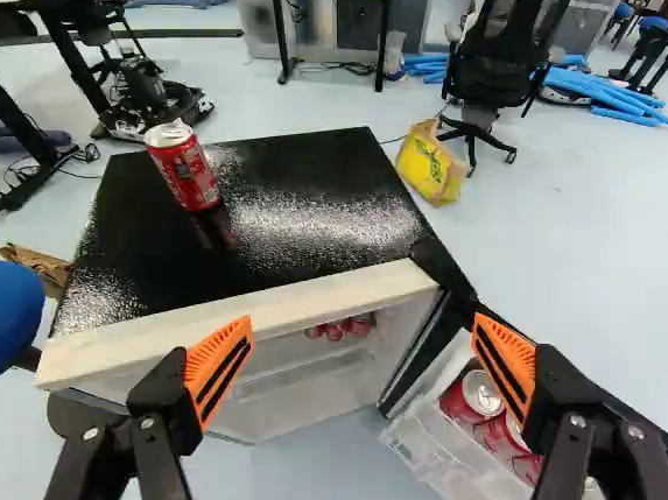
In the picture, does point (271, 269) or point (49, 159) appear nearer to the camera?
point (271, 269)

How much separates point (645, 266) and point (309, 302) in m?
1.947

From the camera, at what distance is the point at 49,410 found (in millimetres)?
885

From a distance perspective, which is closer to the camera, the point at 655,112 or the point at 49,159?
the point at 49,159

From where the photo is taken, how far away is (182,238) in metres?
0.392

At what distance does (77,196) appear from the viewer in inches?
65.21

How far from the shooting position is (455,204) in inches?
63.08

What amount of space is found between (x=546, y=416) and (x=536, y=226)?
1.767m

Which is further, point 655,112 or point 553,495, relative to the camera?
point 655,112

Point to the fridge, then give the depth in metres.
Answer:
(314, 189), 0.455 metres

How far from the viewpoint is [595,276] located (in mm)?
1267

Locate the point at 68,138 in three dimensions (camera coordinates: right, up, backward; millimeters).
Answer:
(-1702, 717, -1934)

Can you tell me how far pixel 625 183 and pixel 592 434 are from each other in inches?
101.79

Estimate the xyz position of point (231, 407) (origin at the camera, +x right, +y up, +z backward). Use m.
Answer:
(-0.222, -0.345, -0.613)

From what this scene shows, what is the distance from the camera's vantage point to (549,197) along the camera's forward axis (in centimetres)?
164.0

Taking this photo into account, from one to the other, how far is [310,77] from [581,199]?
8.005 feet

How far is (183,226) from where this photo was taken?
40.6 cm

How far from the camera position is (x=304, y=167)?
19.43 inches
